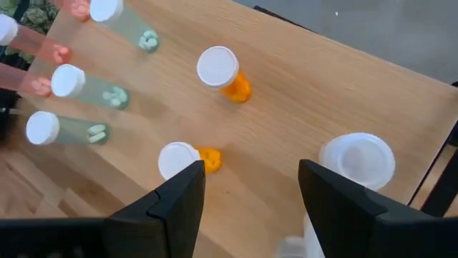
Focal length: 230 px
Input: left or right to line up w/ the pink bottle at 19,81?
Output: left
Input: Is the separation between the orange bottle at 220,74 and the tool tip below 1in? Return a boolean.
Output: false
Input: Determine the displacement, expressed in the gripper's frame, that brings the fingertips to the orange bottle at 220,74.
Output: left: 0.7in; up: 1.5in; forward: 2.0in
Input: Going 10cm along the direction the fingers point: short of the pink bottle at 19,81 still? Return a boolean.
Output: true
